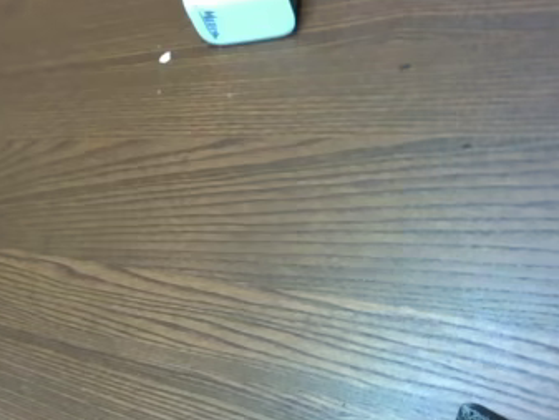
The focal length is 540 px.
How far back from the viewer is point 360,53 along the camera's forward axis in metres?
0.44

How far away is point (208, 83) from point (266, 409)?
28.2 centimetres

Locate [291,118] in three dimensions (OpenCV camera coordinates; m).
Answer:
(0.007, -0.073, 0.444)

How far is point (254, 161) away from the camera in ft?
1.44

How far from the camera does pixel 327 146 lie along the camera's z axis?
1.391 feet

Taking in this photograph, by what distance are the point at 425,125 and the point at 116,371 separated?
297 millimetres

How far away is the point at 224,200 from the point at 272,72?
118 mm

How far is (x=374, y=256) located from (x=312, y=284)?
0.05 metres

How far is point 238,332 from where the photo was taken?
0.39m

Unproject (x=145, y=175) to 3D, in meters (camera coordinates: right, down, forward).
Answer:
(-0.120, -0.031, 0.471)

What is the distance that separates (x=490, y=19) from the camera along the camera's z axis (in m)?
0.42

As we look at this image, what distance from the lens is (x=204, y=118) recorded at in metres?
0.47

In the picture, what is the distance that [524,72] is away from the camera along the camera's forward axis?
39.7cm

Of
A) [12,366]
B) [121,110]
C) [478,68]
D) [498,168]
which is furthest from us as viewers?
[121,110]

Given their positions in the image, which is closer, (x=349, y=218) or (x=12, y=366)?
(x=349, y=218)

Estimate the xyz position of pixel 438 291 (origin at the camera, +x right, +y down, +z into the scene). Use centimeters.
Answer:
(9.9, 5.2, 36.1)

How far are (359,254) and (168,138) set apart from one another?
0.20 meters

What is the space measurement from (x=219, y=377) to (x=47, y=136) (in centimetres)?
31.7

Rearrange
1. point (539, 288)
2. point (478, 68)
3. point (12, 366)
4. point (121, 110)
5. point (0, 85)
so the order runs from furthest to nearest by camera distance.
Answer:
point (0, 85) > point (121, 110) > point (12, 366) > point (478, 68) > point (539, 288)

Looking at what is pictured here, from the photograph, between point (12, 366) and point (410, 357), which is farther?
point (12, 366)

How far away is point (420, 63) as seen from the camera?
424mm

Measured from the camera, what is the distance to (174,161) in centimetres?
46.6

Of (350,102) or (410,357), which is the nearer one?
(410,357)
